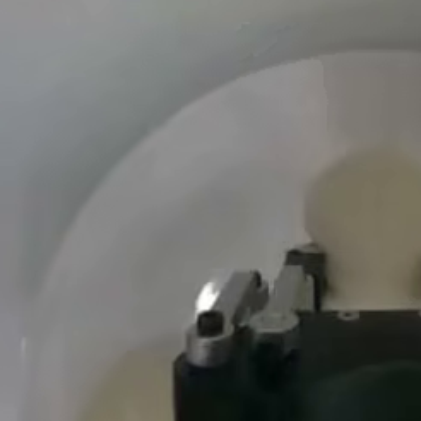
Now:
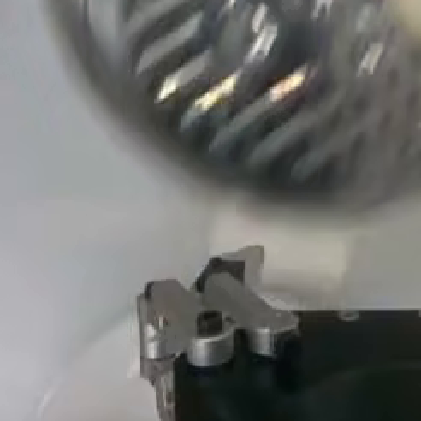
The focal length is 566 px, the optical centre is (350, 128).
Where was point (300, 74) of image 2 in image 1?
out of view
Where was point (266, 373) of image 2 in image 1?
on the gripper
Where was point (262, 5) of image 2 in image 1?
out of view
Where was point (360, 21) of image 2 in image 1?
out of view
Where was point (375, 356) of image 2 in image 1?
on the gripper
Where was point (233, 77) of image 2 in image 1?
out of view
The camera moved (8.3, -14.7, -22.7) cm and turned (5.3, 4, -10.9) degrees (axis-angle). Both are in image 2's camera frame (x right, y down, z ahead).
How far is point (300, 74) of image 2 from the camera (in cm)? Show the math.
Match in image 1: out of view, so can't triangulate
Depth by eye ≈ 38.1 cm
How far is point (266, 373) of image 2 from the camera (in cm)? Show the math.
Match in image 1: it moves with the camera, so can't triangulate
Depth by eye ≈ 13.9 cm
